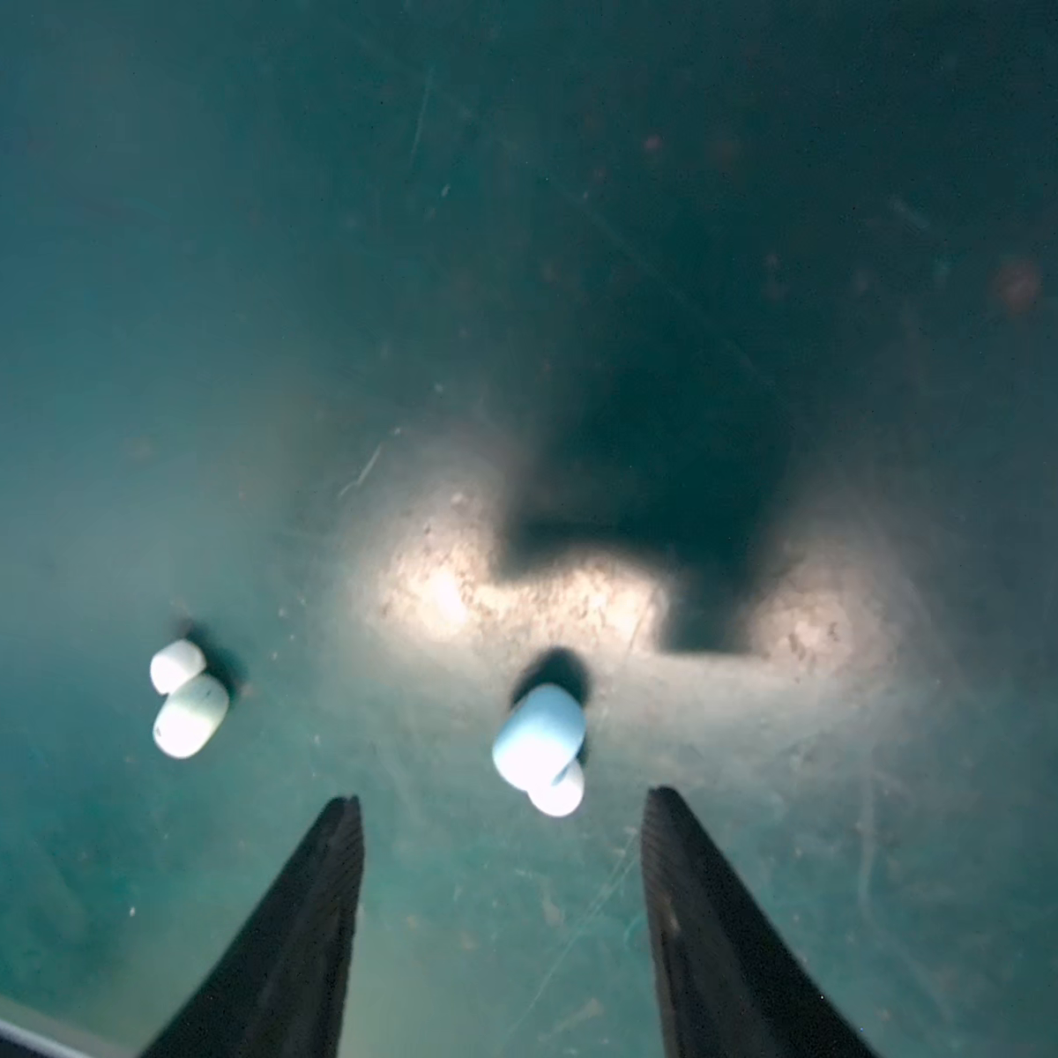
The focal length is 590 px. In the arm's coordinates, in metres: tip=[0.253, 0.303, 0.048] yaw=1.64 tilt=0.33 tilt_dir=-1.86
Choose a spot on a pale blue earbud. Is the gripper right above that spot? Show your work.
Pale blue earbud: pixel (539, 752)
Spot straight below the gripper: (544, 728)
Offset right in the picture ≈ 0.000 m
Offset up in the picture ≈ -0.003 m
Picture right, in the arm's axes = (cos(yaw), sin(yaw)) = (cos(1.64), sin(1.64)) = (-0.069, 0.998)
Picture up, in the arm's axes = (-sin(yaw), cos(yaw)) = (-0.998, -0.069)
Move = offset right · picture right + offset up · picture up = 0.000 · (-0.069, 0.998) + (-0.003) · (-0.998, -0.069) = (0.003, 0.000) m
Goal = tip + move = (0.253, 0.303) + (0.003, 0.000) = (0.256, 0.303) m
Length of the move = √(0.003² + 0.000²) = 0.003 m
Lined up (within 0.02 m)? 0.003 < 0.02, so yes
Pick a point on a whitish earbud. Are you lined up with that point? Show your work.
Whitish earbud: pixel (187, 704)
Spot straight below the gripper: (544, 728)
Offset right in the picture ≈ -0.089 m
Offset up in the picture ≈ -0.016 m (measured parallel to the ground, though from here the point appears above the landing spot)
Picture right, in the arm's axes = (cos(yaw), sin(yaw)) = (cos(1.64), sin(1.64)) = (-0.069, 0.998)
Picture up, in the arm's axes = (-sin(yaw), cos(yaw)) = (-0.998, -0.069)
Move = offset right · picture right + offset up · picture up = -0.089 · (-0.069, 0.998) + (-0.016) · (-0.998, -0.069) = (0.022, -0.088) m
Goal = tip + move = (0.253, 0.303) + (0.022, -0.088) = (0.275, 0.215) m
Length of the move = √(0.022² + (-0.088)²) = 0.091 m
Lined up (within 0.02 m)? 0.091 ≥ 0.02, so no
